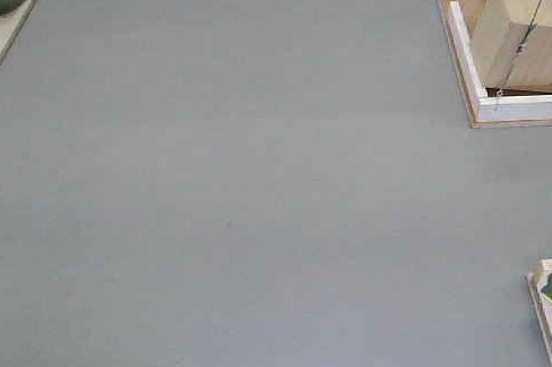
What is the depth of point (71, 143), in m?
1.756
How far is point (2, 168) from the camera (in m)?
1.672
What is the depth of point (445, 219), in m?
1.535
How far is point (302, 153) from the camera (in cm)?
170.4
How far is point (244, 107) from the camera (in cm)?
181.6
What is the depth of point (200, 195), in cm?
159.3
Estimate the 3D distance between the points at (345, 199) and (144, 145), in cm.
67.8
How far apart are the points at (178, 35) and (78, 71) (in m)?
0.368
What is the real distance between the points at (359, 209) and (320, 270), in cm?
21.0
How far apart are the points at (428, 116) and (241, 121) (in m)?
0.599
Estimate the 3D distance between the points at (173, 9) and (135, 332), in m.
1.345
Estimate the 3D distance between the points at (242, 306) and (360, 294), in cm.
29.2
